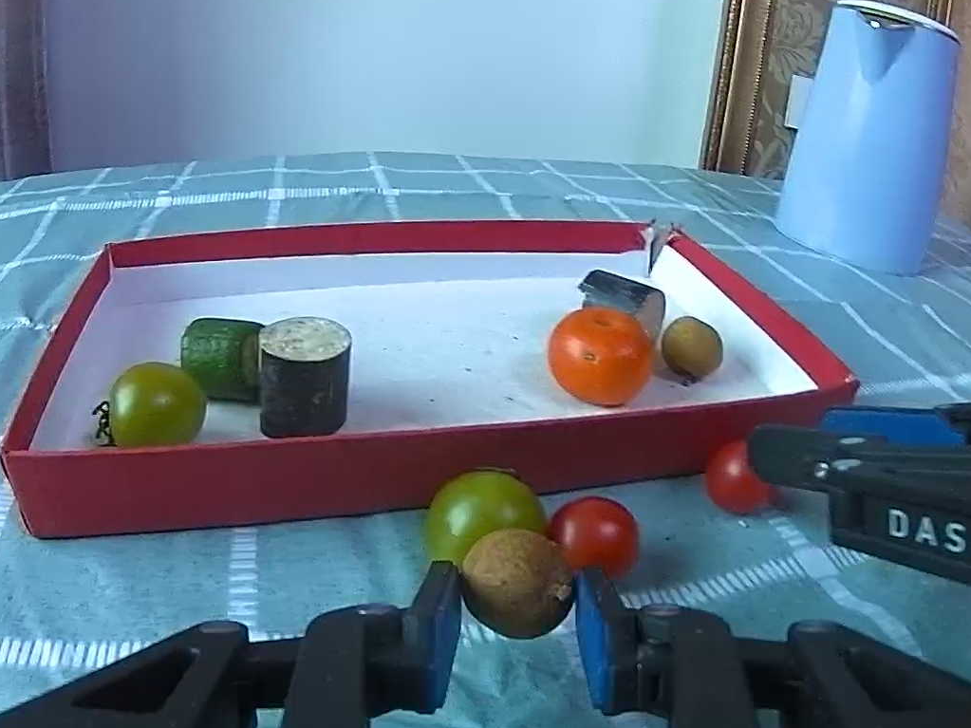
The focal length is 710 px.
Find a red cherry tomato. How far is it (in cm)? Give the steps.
Location: (596, 534)
Opposite edges: (550, 524), (639, 544)
Span in pixels = sqrt((639 - 550)**2 + (544 - 524)**2) = 91 px
Actual span ~ 2.6 cm
Depth = focal length * actual span / span in pixels = 710 * 2.6 / 91 = 20.3 cm
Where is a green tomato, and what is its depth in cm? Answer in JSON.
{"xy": [158, 404], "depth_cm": 21.3}
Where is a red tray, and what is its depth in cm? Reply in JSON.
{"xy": [371, 485], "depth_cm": 21.2}
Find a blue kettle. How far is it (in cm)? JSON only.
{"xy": [869, 139], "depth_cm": 51.1}
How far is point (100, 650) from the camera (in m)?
0.156
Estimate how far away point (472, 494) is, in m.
0.191
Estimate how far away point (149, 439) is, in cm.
21.1
